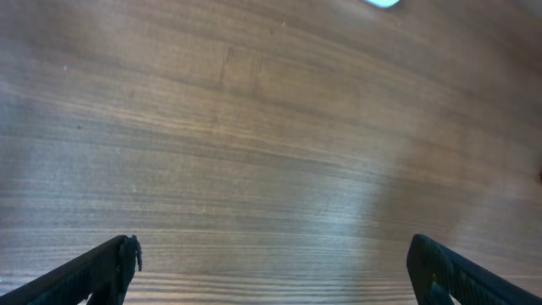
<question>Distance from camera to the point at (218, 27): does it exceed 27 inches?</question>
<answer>no</answer>
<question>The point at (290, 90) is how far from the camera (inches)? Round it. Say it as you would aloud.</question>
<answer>twelve inches</answer>
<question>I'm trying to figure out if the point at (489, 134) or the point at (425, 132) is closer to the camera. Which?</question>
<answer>the point at (425, 132)</answer>
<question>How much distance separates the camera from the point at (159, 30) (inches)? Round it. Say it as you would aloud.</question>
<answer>ten inches</answer>
